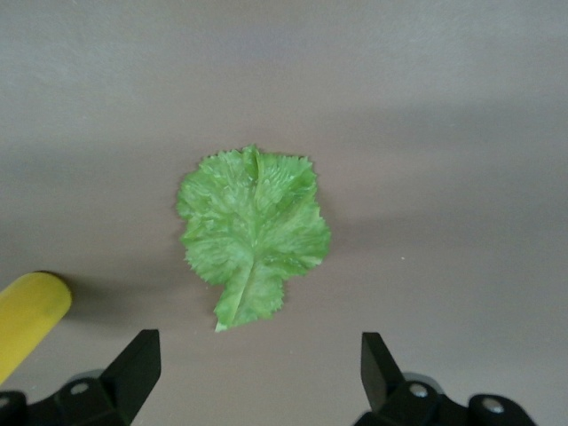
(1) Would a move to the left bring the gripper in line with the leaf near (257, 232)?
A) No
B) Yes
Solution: B
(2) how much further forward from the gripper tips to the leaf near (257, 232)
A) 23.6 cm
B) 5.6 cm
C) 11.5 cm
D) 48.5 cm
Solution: C
